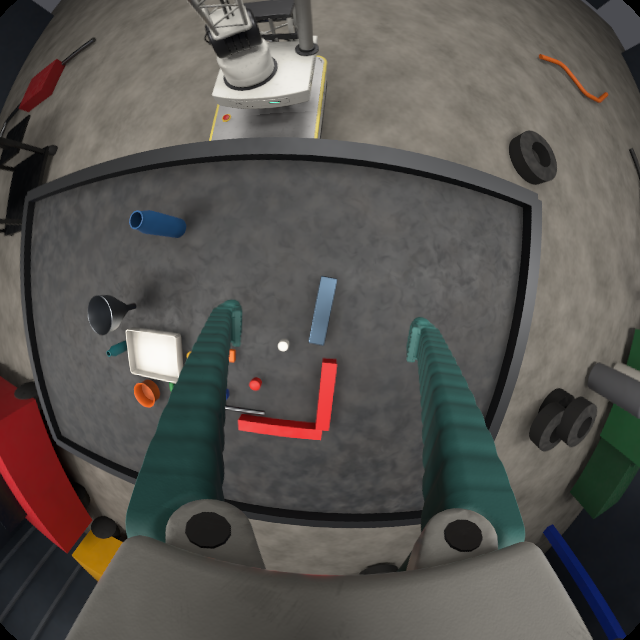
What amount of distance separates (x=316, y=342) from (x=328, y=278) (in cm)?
13.3

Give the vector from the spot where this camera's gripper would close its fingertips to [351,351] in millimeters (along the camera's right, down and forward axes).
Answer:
(62, 59, 268)

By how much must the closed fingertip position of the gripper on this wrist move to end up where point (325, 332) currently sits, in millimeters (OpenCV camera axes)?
(5, 16, 238)

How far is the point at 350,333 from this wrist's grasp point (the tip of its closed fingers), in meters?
0.27

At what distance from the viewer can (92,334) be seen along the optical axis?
57.8cm

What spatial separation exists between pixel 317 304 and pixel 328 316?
0.03 metres

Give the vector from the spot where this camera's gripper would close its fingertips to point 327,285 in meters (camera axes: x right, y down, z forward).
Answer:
(0.008, -0.077, 0.218)

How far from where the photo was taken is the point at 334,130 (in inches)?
47.57

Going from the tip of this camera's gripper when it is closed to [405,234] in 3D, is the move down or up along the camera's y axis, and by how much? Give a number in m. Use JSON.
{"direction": "up", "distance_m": 0.188}

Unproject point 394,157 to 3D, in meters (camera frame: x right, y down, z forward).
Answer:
(0.150, -0.327, 0.452)

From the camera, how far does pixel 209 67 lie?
1.09 m

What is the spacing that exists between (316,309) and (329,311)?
0.086 ft

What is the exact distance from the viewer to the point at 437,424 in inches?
3.91

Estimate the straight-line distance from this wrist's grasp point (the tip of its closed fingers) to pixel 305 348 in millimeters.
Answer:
276

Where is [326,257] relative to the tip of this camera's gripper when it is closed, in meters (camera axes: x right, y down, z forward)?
(0.007, -0.136, 0.229)

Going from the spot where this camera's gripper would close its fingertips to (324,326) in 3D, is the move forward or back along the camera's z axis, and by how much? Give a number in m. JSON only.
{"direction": "forward", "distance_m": 0.235}

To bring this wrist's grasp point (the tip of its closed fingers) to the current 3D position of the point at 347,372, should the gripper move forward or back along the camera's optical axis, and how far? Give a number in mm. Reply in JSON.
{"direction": "forward", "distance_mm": 278}

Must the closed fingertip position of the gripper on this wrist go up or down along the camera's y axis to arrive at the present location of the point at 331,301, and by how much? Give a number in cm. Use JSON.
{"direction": "up", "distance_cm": 4.6}

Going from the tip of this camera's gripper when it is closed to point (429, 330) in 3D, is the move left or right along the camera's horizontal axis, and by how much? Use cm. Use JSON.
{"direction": "right", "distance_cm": 10.8}

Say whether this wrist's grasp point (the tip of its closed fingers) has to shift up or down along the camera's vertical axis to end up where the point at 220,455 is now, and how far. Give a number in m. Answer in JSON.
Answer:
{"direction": "down", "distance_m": 0.040}
